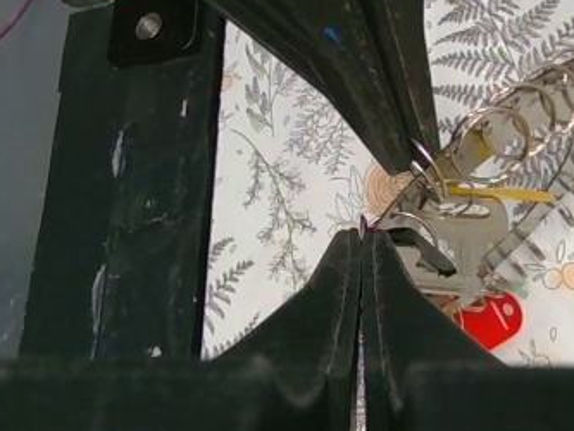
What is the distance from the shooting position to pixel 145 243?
0.417m

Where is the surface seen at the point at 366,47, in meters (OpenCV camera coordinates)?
(0.017, -0.037, 0.146)

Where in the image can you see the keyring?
(559, 121)

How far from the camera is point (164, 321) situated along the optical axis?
39.6cm

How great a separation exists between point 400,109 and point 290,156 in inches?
9.11

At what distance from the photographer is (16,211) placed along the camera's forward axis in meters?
0.471

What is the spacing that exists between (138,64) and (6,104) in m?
0.113

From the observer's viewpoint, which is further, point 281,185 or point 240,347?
point 281,185

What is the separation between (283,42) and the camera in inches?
6.83

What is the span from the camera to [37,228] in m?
0.458

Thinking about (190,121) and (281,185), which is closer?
(281,185)

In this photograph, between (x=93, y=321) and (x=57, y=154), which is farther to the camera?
(x=57, y=154)

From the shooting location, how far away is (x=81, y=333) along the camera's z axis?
0.418m

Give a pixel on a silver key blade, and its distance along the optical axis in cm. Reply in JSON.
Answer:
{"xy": [471, 237], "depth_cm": 17.3}

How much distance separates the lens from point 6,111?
0.505 m

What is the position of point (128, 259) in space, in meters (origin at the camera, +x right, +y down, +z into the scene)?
(-0.092, 0.025, 0.419)

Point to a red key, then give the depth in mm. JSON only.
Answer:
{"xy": [490, 321], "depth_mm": 309}

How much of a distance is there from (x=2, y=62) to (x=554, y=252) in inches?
16.52

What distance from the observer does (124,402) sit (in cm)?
3.4
